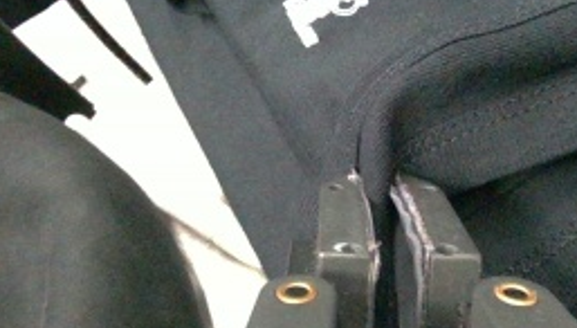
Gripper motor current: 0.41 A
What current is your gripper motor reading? 0.41 A
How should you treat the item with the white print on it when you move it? Gently, without snagging or tearing it
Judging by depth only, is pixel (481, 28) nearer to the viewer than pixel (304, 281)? no
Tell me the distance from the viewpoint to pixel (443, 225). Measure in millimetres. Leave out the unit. 78
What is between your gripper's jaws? A fold of dark fabric
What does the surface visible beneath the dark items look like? It is a plain, pale surface that looks white or cream.
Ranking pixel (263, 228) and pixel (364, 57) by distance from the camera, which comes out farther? pixel (263, 228)
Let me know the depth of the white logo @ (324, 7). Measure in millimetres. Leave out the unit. 143
